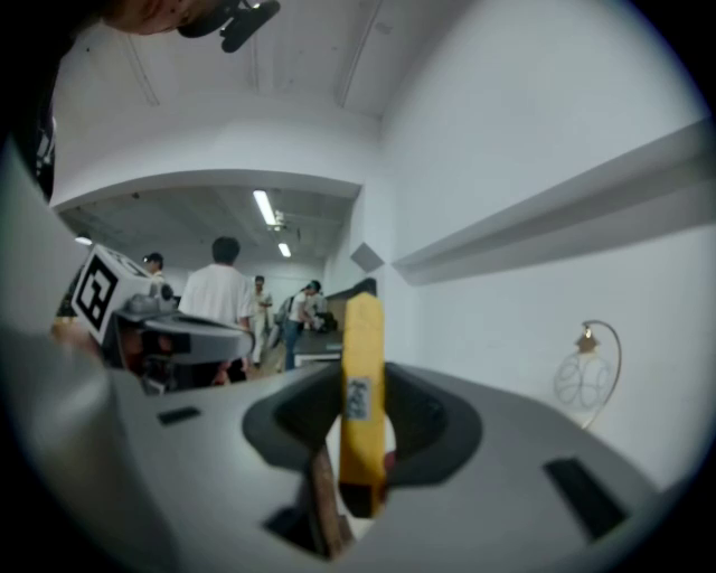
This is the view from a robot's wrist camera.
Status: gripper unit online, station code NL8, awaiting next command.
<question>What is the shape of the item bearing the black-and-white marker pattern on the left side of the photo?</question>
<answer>It is shaped like a cube.</answer>
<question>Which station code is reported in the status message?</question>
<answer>NL8</answer>
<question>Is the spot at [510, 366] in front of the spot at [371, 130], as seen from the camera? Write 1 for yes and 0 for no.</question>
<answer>1</answer>
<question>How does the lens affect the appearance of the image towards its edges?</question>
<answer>Fisheye distortion with dark corners.</answer>
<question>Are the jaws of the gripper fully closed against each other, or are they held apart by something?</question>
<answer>The jaws are held apart by an object gripped between them.</answer>
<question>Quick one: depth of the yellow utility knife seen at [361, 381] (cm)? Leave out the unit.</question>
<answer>10.1</answer>
